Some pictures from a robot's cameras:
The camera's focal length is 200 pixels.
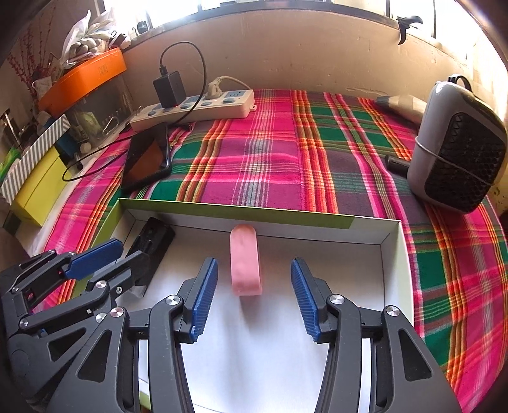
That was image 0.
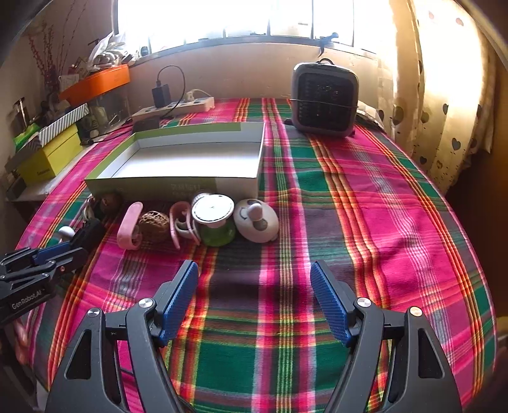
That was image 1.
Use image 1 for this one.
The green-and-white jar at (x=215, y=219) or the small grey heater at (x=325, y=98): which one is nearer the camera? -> green-and-white jar
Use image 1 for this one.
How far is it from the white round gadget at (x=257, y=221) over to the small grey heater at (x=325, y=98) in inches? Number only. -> 10.0
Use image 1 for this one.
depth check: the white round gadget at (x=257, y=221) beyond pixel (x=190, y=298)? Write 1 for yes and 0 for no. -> 1
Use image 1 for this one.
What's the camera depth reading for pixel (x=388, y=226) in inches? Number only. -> 6.8
